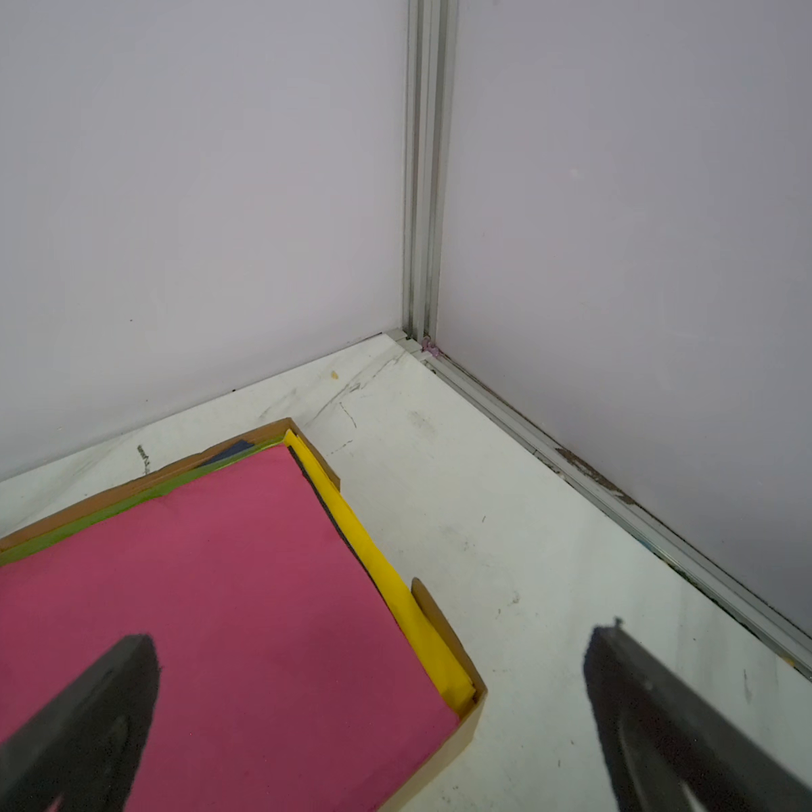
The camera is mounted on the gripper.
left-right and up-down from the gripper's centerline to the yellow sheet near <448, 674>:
3.8 centimeters right, then 11.7 centimeters down
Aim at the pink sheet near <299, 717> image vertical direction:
down
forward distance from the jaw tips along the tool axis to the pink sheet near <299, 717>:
5.7 centimeters
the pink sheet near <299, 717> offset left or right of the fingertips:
3.0 centimeters left
